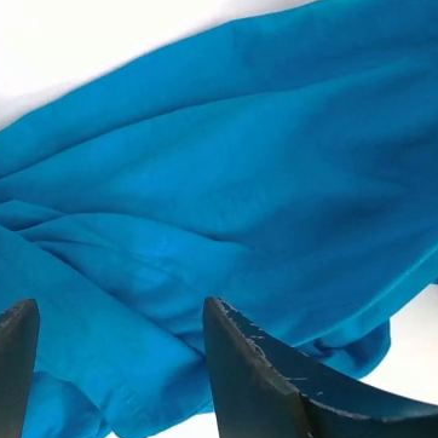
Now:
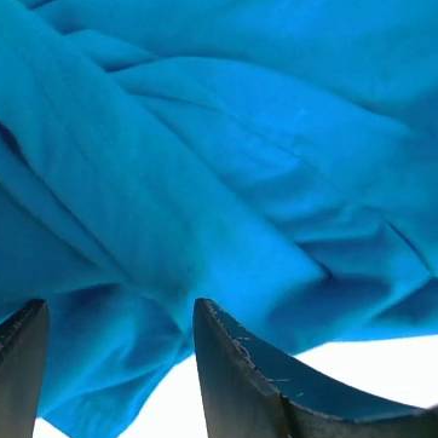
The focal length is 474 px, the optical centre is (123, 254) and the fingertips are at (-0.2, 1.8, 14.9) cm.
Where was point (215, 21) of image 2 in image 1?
[100, 187]
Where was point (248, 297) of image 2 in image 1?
[142, 376]
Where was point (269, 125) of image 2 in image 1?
[142, 253]
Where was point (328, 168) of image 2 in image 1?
[190, 279]
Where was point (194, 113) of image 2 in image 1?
[85, 249]
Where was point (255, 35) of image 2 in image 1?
[132, 195]
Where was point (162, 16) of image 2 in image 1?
[66, 187]
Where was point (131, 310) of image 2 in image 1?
[57, 393]
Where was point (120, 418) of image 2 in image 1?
out of view
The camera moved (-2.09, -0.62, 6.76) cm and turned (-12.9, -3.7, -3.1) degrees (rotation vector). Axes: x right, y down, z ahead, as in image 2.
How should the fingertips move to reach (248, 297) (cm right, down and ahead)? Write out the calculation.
In image 1: (142, 376)
Lens distortion: small
Corrected for the turn = (142, 376) rotated by (12.9, 3.7, 3.1) degrees = (168, 269)
Disparity in x = 168 − 248 = -80 px
Pixels from centre = 168 − 123 = 45 px
Depth = (focal length × move right − pixels from centre × move ahead) ÷ disparity = (474 × (-2.09) − 45 × 6.76) ÷ (-80) = (-990.66 − 304.2) ÷ (-80) = -1294.86 ÷ (-80) = 16.2 cm
Right of the camera = (x − centre x) × depth ÷ focal length = (248 − 123) × 16.2 ÷ 474 = 4.3 cm
Down from the camera = (y − centre y) × depth ÷ focal length = (297 − 254) × 16.2 ÷ 474 = 1.5 cm
From the fingertips = (right, down, depth) − fingertips = (4.3, 1.5, 16.2) − (-0.2, 1.8, 14.9) = (4.5, -0.3, 1.3) cm
Between the fingers? maybe
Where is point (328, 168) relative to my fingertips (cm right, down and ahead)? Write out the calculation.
In image 1: (190, 279)
Lens distortion: small
Corrected for the turn = (190, 279) rotated by (12.9, 3.7, 3.1) degrees = (224, 176)
Disparity in x = 224 − 328 = -104 px
Pixels from centre = 224 − 123 = 101 px
Depth = (focal length × move right − pixels from centre × move ahead) ÷ disparity = (474 × (-2.09) − 101 × 6.76) ÷ (-104) = (-990.66 − 682.76) ÷ (-104) = -1673.42 ÷ (-104) = 16.1 cm
Right of the camera = (x − centre x) × depth ÷ focal length = (328 − 123) × 16.1 ÷ 474 = 7.0 cm
Down from the camera = (y − centre y) × depth ÷ focal length = (168 − 254) × 16.1 ÷ 474 = -2.9 cm
From the fingertips = (right, down, depth) − fingertips = (7.0, -2.9, 16.1) − (-0.2, 1.8, 14.9) = (7.2, -4.7, 1.2) cm
Between the fingers? no
